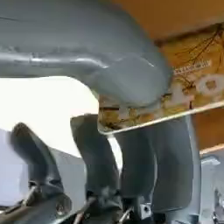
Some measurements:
> Given pixel column 145, row 2 and pixel column 143, row 114, return the one closer to the camera. Format: JSON
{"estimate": "pixel column 143, row 114"}
> Given pixel column 71, row 166 and the yellow card at column 210, row 70, return the one closer to the camera. Format: JSON
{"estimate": "yellow card at column 210, row 70"}
> Given pixel column 222, row 219 and pixel column 189, row 100, return the one closer to the camera. Format: JSON
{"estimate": "pixel column 189, row 100"}
> How far away from the viewer does pixel column 196, row 61 sit, in inches? Format: JSON
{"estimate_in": 5.1}
